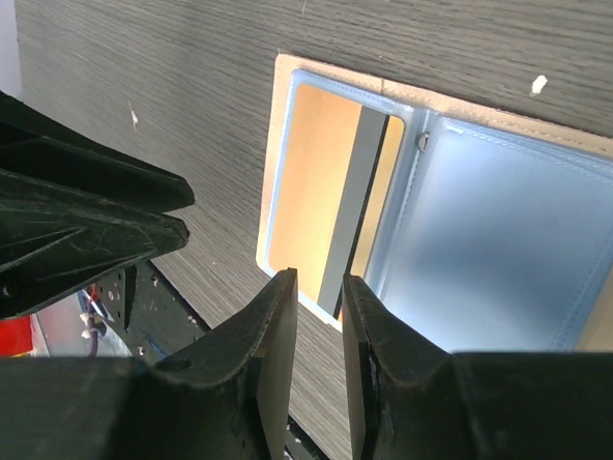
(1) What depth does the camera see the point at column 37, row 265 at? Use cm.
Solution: 18.1 cm.
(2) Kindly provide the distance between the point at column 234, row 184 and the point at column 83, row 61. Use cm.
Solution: 23.3 cm.
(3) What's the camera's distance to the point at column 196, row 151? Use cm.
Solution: 26.5 cm.
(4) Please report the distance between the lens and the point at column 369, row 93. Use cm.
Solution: 15.6 cm.
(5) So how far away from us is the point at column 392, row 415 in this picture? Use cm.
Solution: 4.9 cm.
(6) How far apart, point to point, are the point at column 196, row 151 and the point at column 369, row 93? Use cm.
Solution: 13.8 cm.
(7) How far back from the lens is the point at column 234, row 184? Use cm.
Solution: 24.1 cm.
